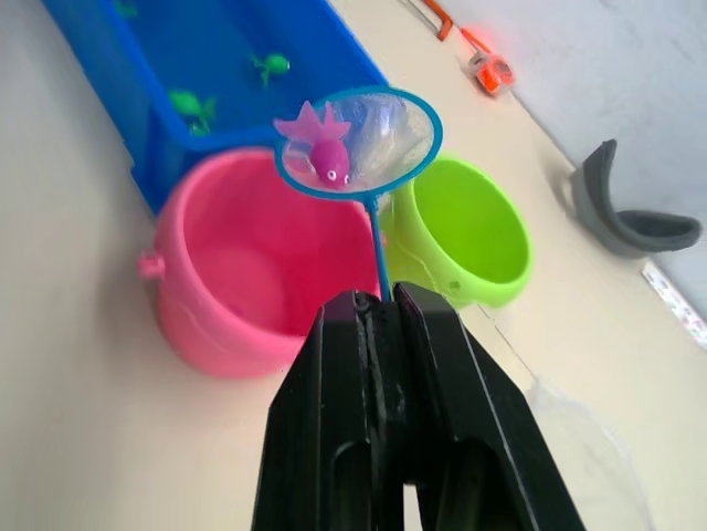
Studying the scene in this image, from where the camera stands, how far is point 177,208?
7.50 inches

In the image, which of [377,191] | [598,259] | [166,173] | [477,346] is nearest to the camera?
[477,346]

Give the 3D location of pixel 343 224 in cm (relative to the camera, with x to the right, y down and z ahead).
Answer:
(-0.6, -2.2, 24.5)

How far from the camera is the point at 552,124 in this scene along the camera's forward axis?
0.685 metres

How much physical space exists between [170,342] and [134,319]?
0.98 inches

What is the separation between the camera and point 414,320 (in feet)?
0.236

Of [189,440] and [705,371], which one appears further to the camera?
[705,371]

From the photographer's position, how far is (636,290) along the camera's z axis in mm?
578

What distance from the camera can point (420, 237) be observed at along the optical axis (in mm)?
274

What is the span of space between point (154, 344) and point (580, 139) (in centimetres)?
68.2

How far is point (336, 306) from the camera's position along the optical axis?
7.9 cm

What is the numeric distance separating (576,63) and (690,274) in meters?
0.365

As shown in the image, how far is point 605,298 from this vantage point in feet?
1.742

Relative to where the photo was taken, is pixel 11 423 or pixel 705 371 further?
pixel 705 371

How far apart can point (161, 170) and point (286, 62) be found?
0.645 ft

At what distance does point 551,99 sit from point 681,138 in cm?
18.7

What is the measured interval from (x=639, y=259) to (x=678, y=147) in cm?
16.4

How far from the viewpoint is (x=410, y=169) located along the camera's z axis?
0.183m

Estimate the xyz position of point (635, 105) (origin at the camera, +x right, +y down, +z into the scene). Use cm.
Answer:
(40.2, -22.3, 60.9)

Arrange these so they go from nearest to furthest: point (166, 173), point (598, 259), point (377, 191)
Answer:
point (377, 191), point (166, 173), point (598, 259)

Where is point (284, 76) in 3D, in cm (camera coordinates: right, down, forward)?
(-6.3, -16.8, 39.0)

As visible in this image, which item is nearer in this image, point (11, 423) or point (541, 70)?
point (11, 423)

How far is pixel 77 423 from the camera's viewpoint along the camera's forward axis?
0.213 meters
